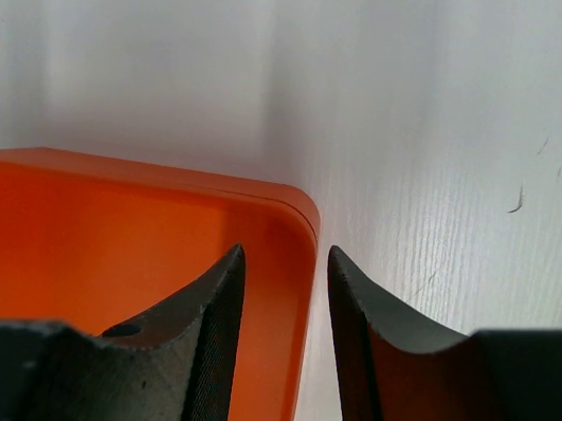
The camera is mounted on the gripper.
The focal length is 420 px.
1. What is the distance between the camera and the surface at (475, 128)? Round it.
21 centimetres
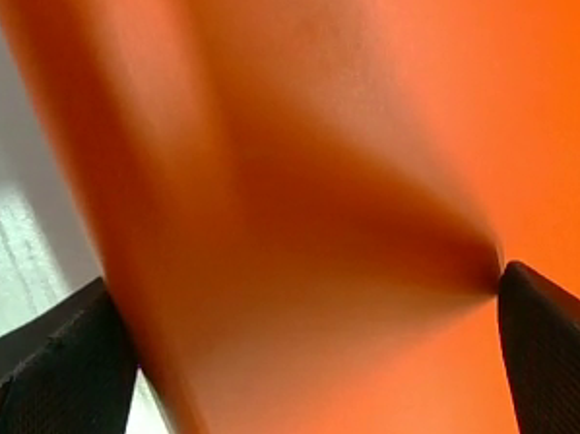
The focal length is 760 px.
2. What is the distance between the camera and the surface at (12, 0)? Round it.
9 centimetres
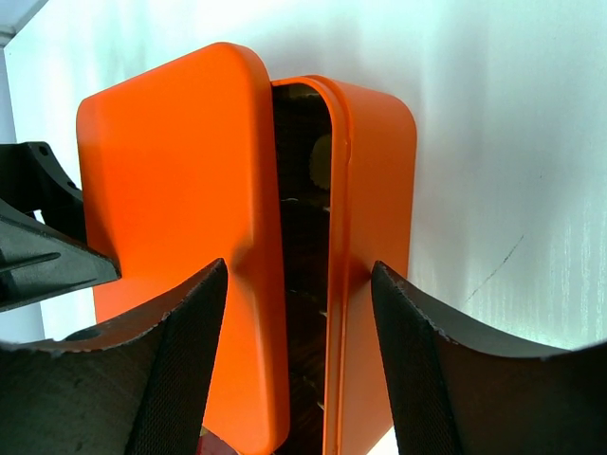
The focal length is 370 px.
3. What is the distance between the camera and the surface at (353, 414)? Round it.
15 centimetres
